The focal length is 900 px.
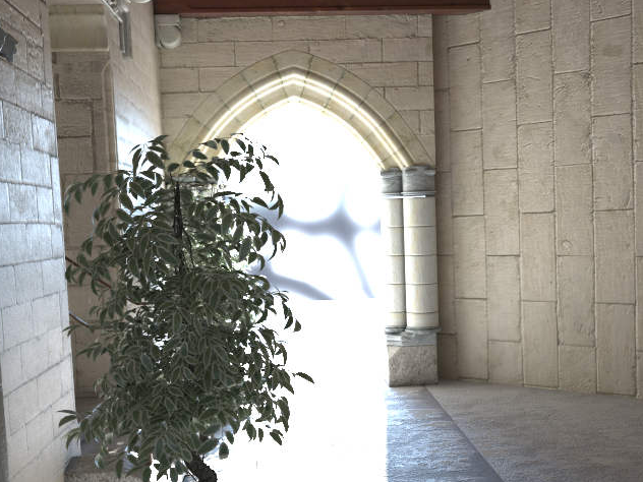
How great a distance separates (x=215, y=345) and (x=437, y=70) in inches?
207

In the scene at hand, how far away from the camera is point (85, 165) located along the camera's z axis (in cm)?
509

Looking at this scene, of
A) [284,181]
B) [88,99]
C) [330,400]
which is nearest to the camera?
[88,99]

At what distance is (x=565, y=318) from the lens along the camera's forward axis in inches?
264

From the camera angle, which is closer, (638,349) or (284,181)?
(638,349)

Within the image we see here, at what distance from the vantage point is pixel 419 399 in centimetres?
665

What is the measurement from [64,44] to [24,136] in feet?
6.12

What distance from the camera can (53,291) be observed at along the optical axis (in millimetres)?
3574

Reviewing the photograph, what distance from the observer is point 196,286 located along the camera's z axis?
271cm

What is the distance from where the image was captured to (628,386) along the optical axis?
6388 millimetres

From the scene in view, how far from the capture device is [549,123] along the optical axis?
676 centimetres

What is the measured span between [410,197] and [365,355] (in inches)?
92.9

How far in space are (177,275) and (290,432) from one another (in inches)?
120

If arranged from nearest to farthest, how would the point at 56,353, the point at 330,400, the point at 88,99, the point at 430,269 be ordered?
the point at 56,353 → the point at 88,99 → the point at 330,400 → the point at 430,269

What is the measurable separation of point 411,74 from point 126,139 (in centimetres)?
265

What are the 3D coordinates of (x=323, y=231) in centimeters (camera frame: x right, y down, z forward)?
(2, -9, 906)

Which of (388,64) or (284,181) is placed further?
(284,181)

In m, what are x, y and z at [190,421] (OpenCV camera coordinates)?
(-0.43, 0.59, 2.95)

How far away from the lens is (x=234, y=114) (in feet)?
23.7

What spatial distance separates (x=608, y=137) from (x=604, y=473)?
9.24ft

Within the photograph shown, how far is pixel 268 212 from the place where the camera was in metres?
9.04

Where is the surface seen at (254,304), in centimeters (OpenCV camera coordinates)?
(-23, 22, 311)

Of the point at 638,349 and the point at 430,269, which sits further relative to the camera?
the point at 430,269
